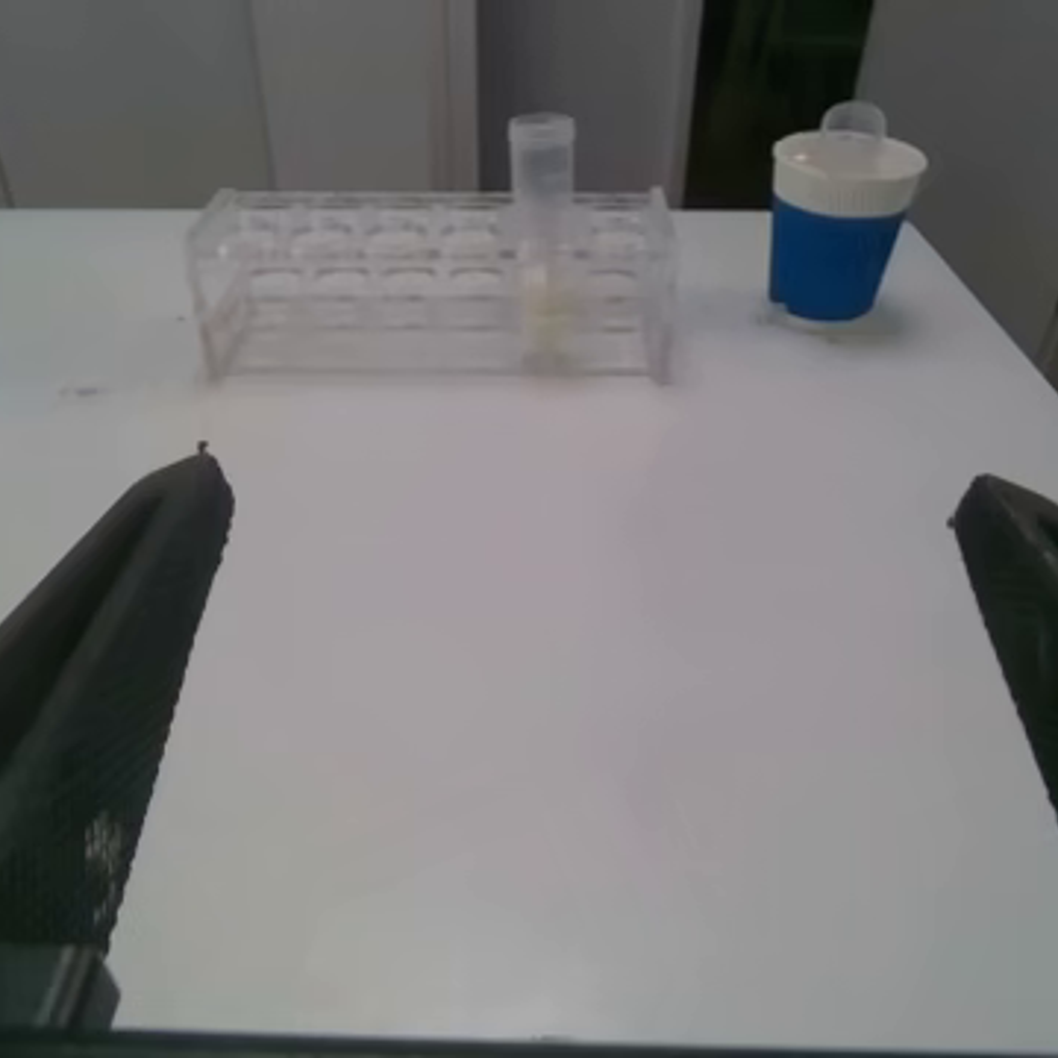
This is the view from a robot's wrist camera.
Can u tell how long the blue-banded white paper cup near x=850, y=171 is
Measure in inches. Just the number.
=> 4.4
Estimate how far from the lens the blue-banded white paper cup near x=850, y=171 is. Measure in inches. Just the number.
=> 19.0
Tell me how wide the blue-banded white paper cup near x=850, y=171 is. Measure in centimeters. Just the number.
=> 6.5
